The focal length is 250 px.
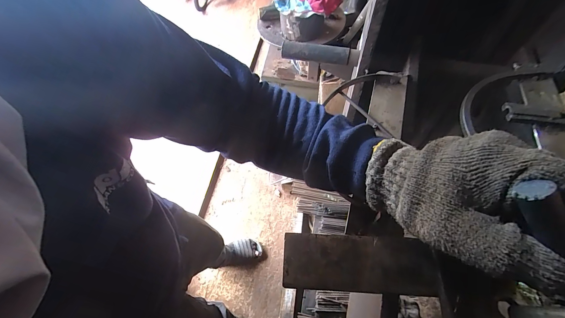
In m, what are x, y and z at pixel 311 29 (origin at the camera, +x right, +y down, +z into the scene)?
(0.073, -0.328, 0.631)

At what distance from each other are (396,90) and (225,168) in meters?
1.177

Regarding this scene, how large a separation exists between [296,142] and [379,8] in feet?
0.871

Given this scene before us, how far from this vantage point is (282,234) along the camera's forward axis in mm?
1231

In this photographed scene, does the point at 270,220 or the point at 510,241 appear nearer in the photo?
the point at 510,241

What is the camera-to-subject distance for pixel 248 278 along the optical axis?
44.98 inches

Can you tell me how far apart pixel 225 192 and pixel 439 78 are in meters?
1.123

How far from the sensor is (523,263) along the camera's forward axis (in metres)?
0.135

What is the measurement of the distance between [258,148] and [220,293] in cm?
105.0

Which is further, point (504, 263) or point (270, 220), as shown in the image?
point (270, 220)

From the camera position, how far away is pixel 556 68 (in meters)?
0.389

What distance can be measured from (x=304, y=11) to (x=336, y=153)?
0.477m

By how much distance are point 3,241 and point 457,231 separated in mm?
245

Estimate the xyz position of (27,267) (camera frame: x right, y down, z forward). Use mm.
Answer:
(-125, 53, 122)

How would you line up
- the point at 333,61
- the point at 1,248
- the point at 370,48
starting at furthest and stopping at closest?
the point at 333,61 → the point at 370,48 → the point at 1,248

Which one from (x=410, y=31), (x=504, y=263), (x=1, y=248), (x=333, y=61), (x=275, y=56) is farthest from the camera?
(x=275, y=56)

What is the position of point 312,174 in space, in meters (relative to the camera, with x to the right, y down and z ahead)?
(0.031, 0.016, 0.264)

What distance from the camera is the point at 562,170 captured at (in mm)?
130

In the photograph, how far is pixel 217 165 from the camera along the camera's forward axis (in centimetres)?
143.4

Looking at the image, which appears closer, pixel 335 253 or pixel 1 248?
pixel 1 248

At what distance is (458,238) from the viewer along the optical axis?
155 millimetres

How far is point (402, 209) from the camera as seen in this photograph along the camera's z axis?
0.620ft

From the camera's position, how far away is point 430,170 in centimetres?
17.6
